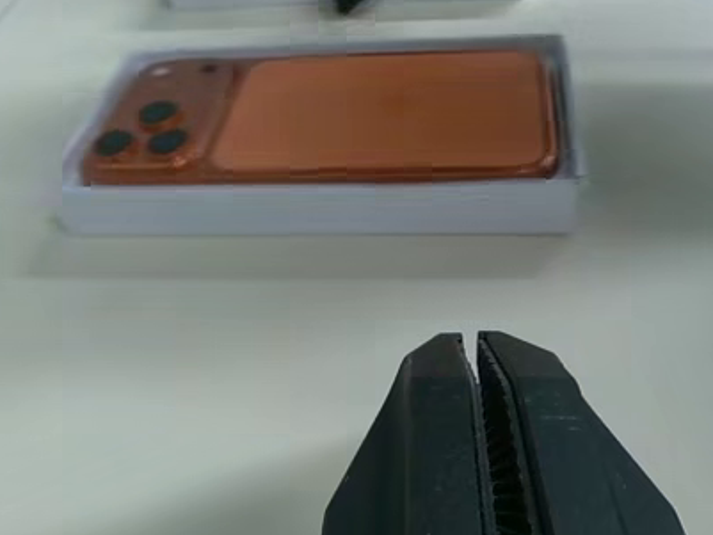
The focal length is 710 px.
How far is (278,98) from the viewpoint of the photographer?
0.25 metres

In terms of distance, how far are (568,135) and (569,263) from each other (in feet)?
0.14

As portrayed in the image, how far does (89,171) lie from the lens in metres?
0.24

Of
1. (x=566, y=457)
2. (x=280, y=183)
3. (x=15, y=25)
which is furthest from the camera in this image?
(x=15, y=25)

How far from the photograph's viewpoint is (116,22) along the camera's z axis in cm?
36.3

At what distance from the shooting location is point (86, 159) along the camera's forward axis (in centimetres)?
24.3

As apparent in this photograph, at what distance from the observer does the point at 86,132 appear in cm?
25.8

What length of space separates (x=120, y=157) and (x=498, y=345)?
18.3 centimetres

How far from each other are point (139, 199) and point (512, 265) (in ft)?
0.40

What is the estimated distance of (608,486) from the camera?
64mm

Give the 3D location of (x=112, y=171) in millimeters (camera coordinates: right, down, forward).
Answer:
(-79, -31, 235)

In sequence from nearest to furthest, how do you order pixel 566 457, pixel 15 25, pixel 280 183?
pixel 566 457
pixel 280 183
pixel 15 25

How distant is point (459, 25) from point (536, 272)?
0.16 m

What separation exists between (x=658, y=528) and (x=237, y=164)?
18.9 centimetres

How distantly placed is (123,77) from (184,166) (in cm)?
7.8

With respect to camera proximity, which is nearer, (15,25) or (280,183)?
(280,183)

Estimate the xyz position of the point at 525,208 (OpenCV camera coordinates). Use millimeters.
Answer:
(52, -18, 215)

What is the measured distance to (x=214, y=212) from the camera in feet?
0.77

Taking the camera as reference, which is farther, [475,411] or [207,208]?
[207,208]

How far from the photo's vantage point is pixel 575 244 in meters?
0.22

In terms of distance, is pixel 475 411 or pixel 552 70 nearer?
pixel 475 411

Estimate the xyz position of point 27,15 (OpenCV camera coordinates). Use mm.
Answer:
(-170, -131, 378)

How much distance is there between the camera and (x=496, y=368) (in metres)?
0.08
